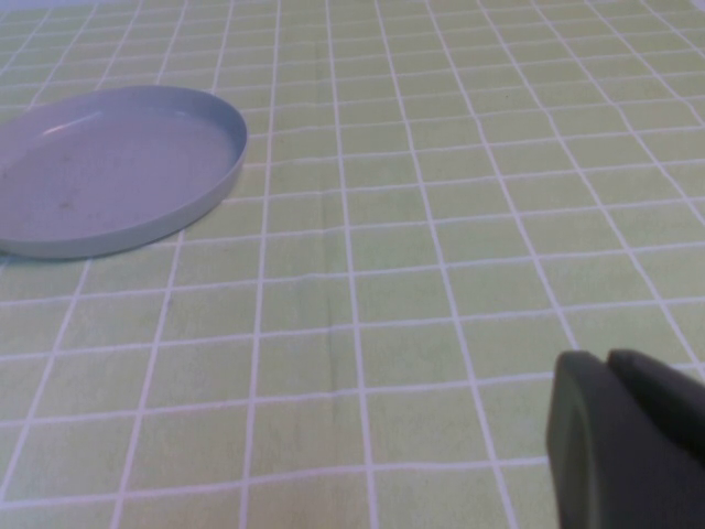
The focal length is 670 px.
Is pixel (622, 224) or is pixel (559, 155) the farther one from the camera?
=> Pixel (559, 155).
What is the distance between pixel (622, 224) and pixel (278, 173), measured point to point? Give it in cm. Roughly is fine. Write numbers in words.
=> Twenty-two centimetres.
Please tell me the depth of pixel (586, 364) as seen from the camera. Give it in cm. Roughly is fine. Write numbers in words.
=> Eleven centimetres.
